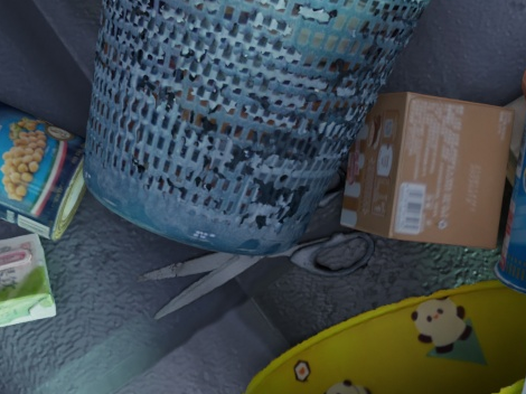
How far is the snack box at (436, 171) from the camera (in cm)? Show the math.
Edges: (348, 159), (505, 178)
Real size across the view ≈ 10.7 cm
Size in pixels = √((505 − 348)² + (178 − 159)²) = 158 px
Focal length ≈ 1030 px
Distance = focal length × real size ÷ size in pixels = 1030 × 10.7 ÷ 158 = 69.8 cm
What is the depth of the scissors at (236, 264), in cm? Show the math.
Edges: (163, 305), (373, 255)
Real size across the view ≈ 15.7 cm
Size in pixels = √((373 − 163)² + (305 − 255)²) = 216 px
Distance = focal length × real size ÷ size in pixels = 1030 × 15.7 ÷ 216 = 74.9 cm
